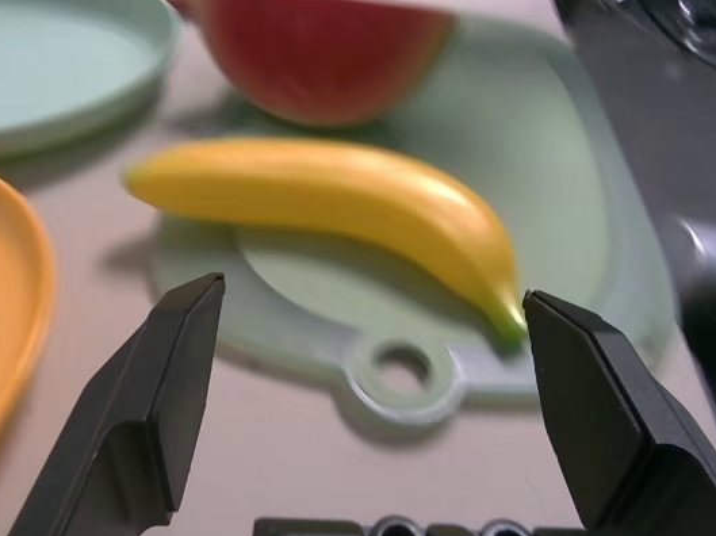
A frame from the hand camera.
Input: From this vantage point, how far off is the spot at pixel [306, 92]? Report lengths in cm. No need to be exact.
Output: 26 cm.
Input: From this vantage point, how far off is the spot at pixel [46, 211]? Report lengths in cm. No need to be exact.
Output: 23 cm.
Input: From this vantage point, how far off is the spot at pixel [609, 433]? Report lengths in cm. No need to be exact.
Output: 9 cm.
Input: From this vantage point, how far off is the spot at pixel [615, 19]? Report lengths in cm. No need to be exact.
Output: 272 cm.
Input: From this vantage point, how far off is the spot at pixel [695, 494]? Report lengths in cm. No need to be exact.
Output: 8 cm.
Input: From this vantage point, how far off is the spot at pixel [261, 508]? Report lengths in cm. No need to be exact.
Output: 15 cm.
